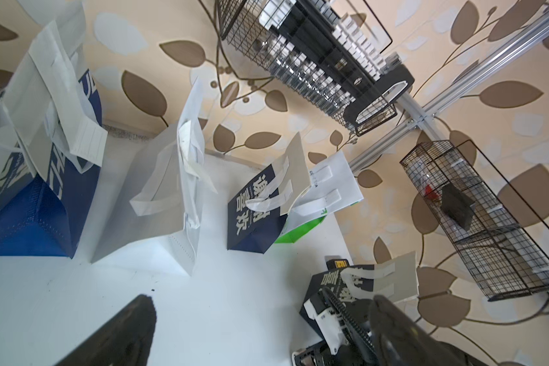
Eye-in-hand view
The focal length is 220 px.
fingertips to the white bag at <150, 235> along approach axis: 6.1 inches.
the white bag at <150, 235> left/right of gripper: Left.
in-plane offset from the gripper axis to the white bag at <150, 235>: 5.5 inches to the left, then 3.6 inches down.
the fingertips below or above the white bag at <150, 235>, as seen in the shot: Below.
